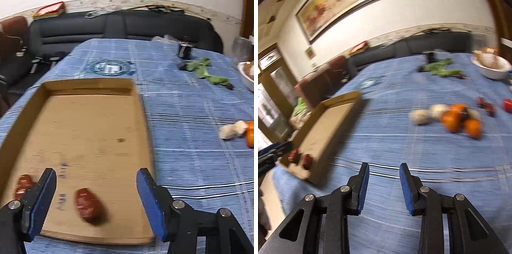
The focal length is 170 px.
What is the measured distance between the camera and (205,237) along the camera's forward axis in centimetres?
15.9

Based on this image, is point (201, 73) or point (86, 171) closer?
point (86, 171)

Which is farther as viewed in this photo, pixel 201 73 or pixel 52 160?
pixel 201 73

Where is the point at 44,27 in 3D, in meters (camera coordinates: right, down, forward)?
(-0.742, -0.963, 1.251)

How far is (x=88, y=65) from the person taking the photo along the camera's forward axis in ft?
1.593

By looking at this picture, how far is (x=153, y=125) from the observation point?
0.997 ft

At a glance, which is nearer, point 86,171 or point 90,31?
point 86,171

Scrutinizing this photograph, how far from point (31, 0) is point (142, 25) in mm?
1274

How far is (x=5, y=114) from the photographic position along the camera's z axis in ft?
0.963

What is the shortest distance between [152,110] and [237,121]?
0.686 feet

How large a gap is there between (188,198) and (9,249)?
21.2cm

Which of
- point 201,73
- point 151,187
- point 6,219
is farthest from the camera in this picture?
point 201,73

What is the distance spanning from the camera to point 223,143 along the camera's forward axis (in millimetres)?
280

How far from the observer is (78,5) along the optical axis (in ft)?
4.263

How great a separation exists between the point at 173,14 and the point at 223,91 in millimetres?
1185

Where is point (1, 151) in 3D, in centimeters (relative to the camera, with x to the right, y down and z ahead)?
(-18.0, 3.6, 19.2)

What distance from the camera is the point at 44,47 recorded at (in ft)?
4.296

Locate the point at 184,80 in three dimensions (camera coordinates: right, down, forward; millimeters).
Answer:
(167, -128, 443)

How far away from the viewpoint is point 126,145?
26.2cm

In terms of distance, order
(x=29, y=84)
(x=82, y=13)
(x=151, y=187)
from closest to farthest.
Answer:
(x=151, y=187)
(x=29, y=84)
(x=82, y=13)

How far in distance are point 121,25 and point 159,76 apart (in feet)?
3.442

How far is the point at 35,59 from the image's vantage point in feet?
4.141

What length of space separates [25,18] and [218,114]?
2057mm
